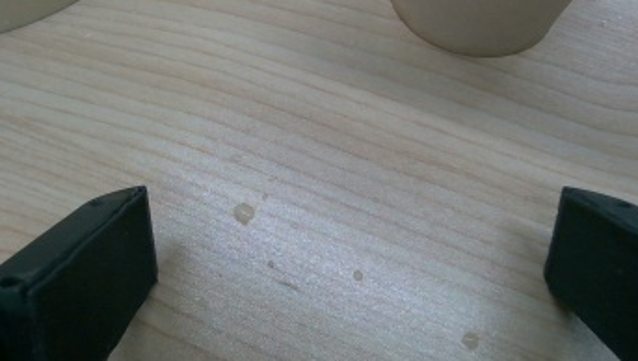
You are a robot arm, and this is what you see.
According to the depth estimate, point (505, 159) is 113 mm from the camera.
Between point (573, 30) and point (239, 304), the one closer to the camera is point (239, 304).
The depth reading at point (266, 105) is 119 mm.
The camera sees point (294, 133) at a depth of 116 mm.
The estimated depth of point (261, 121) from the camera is 117 mm.
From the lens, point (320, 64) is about 126 mm away.
